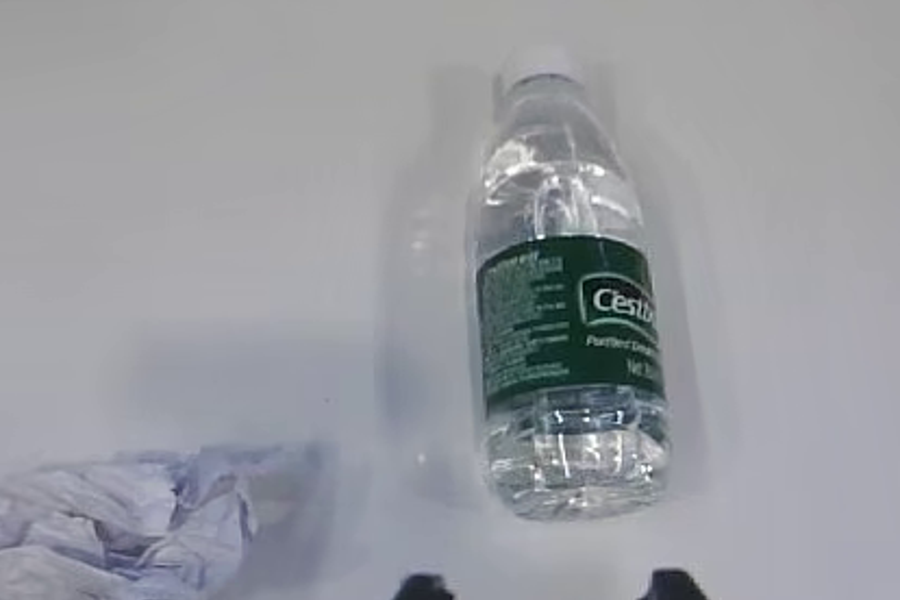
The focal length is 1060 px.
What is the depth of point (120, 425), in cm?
37.5
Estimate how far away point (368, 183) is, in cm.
41.8
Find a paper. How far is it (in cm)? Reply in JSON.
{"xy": [81, 572], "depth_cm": 30.4}
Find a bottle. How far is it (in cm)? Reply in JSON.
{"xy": [564, 290], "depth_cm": 34.1}
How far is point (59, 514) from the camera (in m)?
0.321
